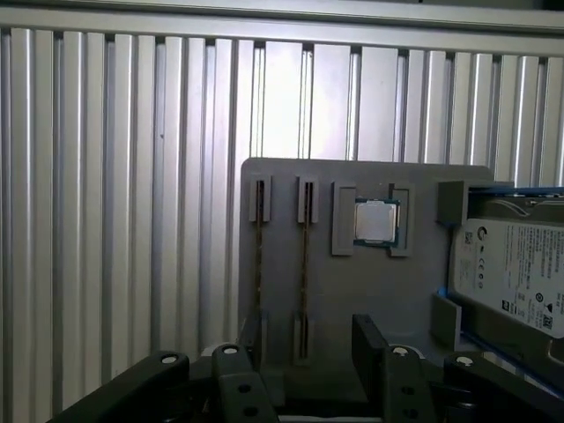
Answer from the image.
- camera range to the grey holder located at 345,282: 28 cm
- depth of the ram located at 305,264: 28 cm
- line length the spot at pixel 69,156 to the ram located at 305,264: 21 cm
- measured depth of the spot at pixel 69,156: 28 cm
